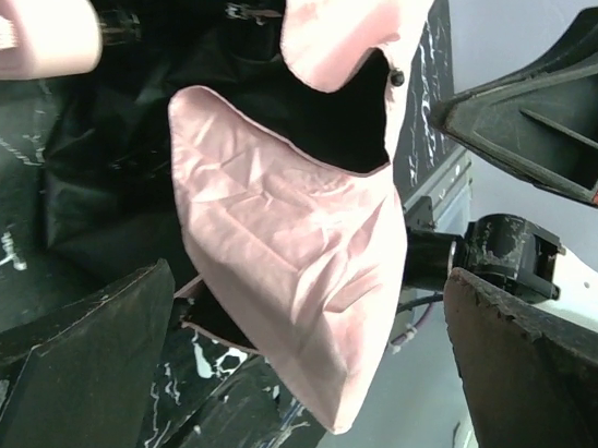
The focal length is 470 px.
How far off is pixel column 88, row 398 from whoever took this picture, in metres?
Approximately 0.098 metres.

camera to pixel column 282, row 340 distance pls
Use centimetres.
It's roughly 15.8 centimetres from the lens.

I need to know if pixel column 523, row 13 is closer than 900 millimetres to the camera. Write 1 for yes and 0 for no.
1

